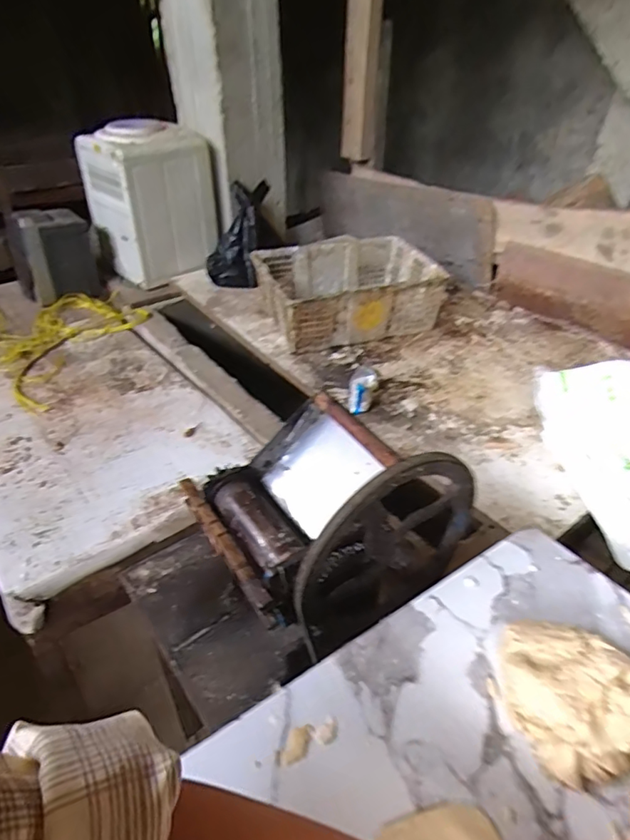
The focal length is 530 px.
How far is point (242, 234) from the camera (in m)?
1.657
